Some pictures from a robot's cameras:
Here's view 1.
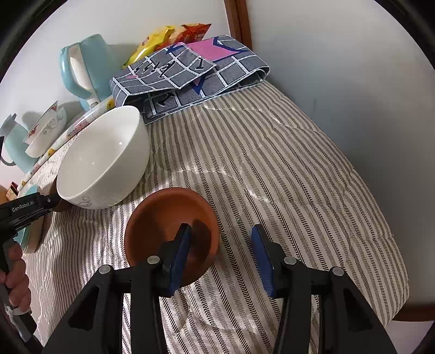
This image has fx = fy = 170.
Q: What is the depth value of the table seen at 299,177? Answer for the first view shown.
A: About 14.3 centimeters.
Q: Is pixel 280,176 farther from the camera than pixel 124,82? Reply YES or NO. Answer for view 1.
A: NO.
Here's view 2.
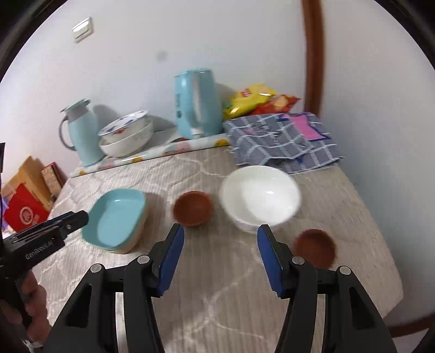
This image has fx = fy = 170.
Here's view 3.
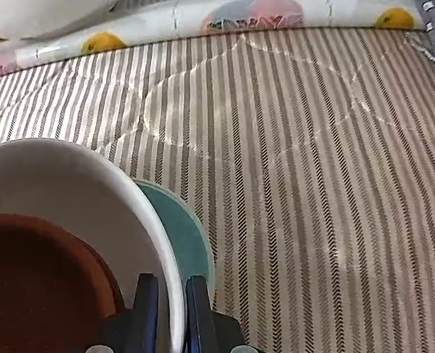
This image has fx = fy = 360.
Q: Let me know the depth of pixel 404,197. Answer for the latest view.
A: About 18.7 centimeters.
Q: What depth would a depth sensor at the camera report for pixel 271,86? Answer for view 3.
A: About 23.9 centimeters.
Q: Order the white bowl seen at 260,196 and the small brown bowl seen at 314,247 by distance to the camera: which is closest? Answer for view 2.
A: The small brown bowl.
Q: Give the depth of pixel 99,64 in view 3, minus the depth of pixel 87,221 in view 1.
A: 11.9 centimeters.
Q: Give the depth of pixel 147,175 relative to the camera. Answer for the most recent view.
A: About 21.0 centimeters.
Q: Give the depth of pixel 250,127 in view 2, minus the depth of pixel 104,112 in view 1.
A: 10.8 centimeters.
